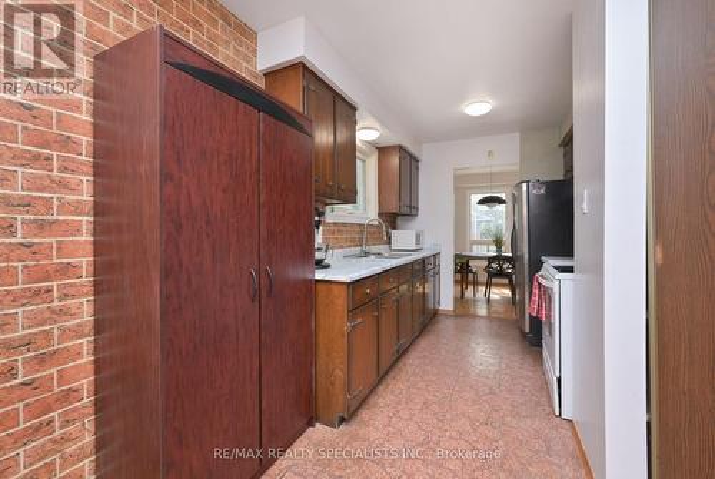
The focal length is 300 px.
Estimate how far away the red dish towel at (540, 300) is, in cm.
239.2
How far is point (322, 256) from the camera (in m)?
2.56
